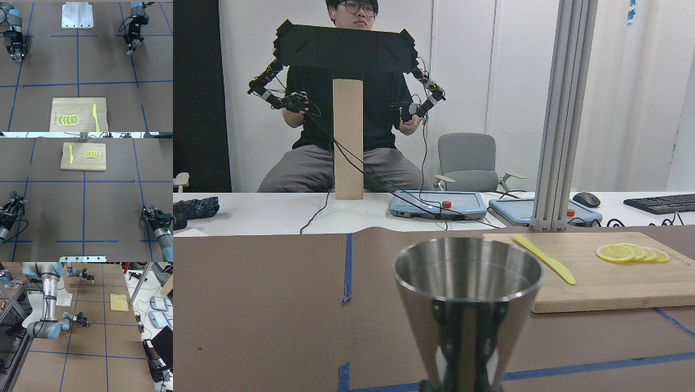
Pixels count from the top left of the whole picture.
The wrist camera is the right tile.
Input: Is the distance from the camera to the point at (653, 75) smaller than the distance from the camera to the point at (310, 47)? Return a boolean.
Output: false
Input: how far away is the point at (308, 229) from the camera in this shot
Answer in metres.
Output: 1.02
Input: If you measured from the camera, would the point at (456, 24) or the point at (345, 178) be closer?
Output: point at (345, 178)
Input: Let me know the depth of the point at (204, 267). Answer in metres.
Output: 0.56
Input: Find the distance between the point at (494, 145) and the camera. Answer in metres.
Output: 2.59
